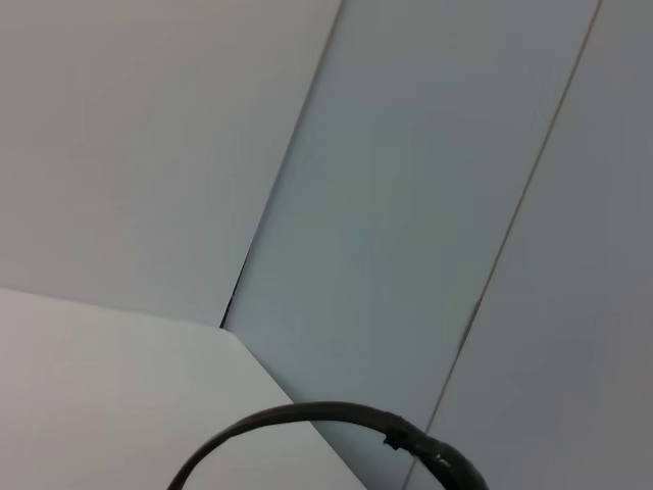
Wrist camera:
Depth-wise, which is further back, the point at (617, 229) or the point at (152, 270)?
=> The point at (152, 270)
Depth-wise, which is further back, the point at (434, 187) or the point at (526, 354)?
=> The point at (434, 187)
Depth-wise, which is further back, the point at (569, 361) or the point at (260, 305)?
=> The point at (260, 305)
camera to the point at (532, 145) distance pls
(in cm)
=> 54 centimeters
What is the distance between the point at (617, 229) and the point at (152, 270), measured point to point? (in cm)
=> 55 centimeters
